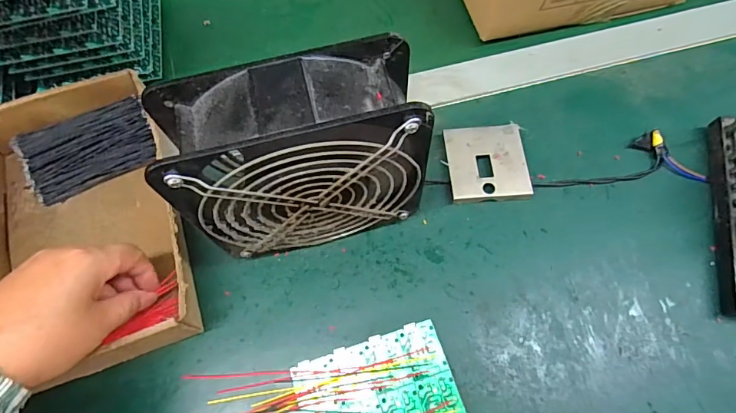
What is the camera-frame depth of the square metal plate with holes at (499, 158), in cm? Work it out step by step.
Edge pixels: (448, 167), (526, 160)
True size parallel to the image plane ≈ 6.6 cm
Size in the image = √((526 − 448)² + (167 − 160)²) = 78 px
Focal length ≈ 440 px
Depth = focal length × true size ÷ size in the image = 440 × 6.6 ÷ 78 = 37.2 cm
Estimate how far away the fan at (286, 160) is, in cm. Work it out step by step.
Edge pixels: (144, 178), (434, 114)
True size parallel to the image plane ≈ 19.7 cm
Size in the image = √((434 − 144)² + (178 − 114)²) = 297 px
Depth = focal length × true size ÷ size in the image = 440 × 19.7 ÷ 297 = 29.2 cm
